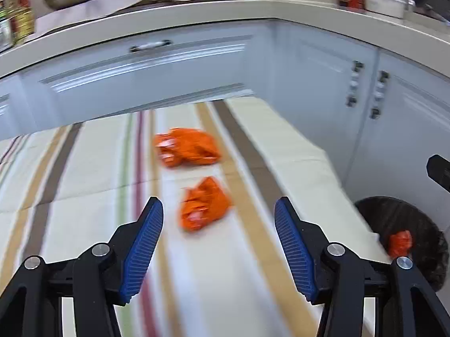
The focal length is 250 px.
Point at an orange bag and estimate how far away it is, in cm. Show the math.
Position in the image: (206, 203)
Edges: (180, 217), (223, 191)
Size in pixels = √((223 - 180)² + (217 - 191)²) = 50 px
Actual size ≈ 4.8 cm
Depth = focal length · actual size / size in pixels = 250 · 4.8 / 50 = 24.0 cm
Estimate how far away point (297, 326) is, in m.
0.144
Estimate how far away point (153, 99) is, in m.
0.706
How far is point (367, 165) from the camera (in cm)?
56.0
